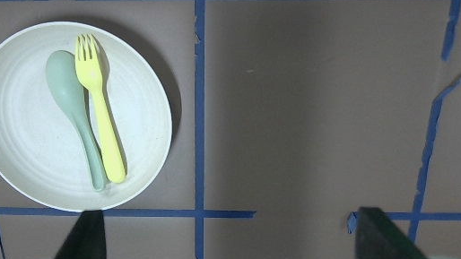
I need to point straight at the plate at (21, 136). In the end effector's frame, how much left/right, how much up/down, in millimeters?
Move the gripper 205 mm to the left and 41 mm down.
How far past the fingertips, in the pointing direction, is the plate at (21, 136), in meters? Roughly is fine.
Something like 0.28 m.
